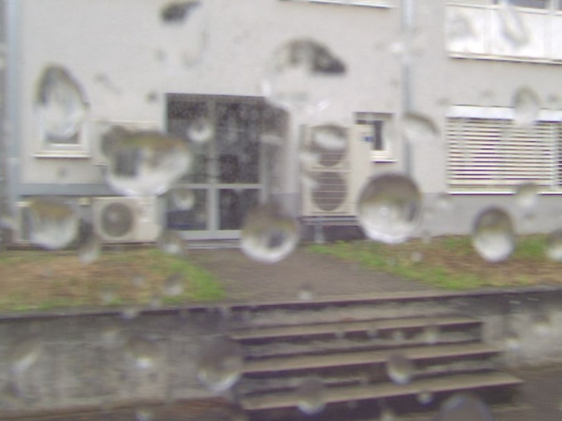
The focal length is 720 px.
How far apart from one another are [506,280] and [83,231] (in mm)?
6098

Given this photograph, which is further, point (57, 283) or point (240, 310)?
point (57, 283)

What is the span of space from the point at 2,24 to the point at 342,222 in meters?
5.39

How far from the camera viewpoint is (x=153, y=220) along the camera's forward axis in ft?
33.1

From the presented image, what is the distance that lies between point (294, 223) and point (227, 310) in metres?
5.87

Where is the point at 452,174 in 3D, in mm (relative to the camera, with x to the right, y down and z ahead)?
(2880, -574, 11829)

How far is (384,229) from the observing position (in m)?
11.5

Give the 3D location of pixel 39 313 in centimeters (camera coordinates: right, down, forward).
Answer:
(-165, 68, 511)

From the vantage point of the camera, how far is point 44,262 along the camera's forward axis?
849cm

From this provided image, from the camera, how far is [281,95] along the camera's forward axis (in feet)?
36.1

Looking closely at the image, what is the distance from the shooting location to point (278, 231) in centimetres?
1198

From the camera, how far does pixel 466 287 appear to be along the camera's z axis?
6.12 metres

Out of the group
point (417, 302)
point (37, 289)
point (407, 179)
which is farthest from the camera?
point (407, 179)

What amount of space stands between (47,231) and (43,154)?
113 cm

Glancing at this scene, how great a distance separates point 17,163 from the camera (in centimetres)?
1006

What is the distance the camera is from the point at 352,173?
10685mm

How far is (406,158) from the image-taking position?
11.5 meters

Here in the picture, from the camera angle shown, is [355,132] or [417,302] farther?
[355,132]

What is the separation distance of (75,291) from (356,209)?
5565 mm

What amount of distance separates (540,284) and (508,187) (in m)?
6.06

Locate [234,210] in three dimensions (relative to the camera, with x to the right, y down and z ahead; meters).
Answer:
(-0.97, -0.01, 15.68)

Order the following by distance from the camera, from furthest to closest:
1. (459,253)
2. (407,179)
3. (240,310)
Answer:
(407,179)
(459,253)
(240,310)

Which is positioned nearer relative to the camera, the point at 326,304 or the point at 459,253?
the point at 326,304
